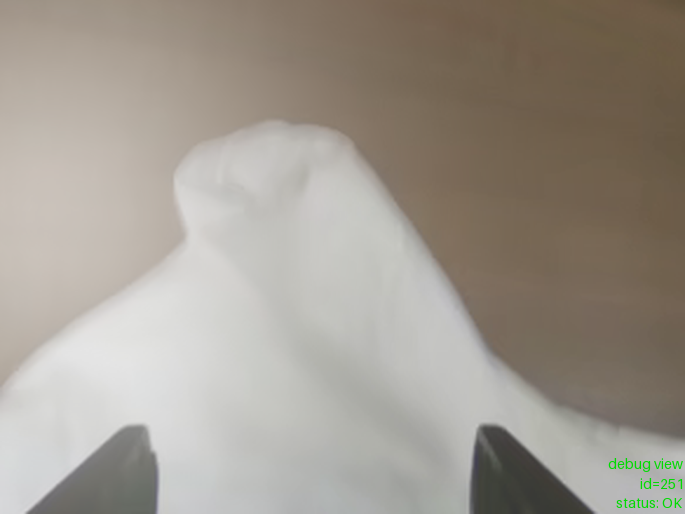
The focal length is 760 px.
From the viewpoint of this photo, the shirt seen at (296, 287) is 26.8 centimetres away.
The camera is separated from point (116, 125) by 25.1 centimetres.
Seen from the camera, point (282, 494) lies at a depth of 24.8 centimetres.
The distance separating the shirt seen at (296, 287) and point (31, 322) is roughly 8.8 centimetres.
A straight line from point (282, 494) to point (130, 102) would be 13.9 centimetres long.
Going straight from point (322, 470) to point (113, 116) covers 13.7 centimetres.
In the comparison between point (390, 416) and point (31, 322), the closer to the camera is point (31, 322).
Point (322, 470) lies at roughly 25.6 centimetres from the camera.
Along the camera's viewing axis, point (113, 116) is 25.1 centimetres out.
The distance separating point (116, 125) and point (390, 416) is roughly 13.7 centimetres.
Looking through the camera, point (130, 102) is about 25.5 centimetres away.
